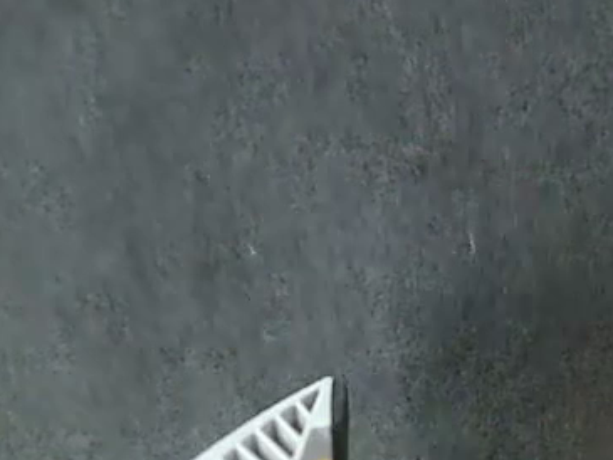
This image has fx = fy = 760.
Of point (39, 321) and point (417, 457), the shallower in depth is point (417, 457).
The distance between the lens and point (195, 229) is 16.9cm.
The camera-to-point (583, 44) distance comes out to 15.4cm.
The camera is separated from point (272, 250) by 16.5cm.
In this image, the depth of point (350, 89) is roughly 16.5cm.
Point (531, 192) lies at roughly 15.3cm from the camera.
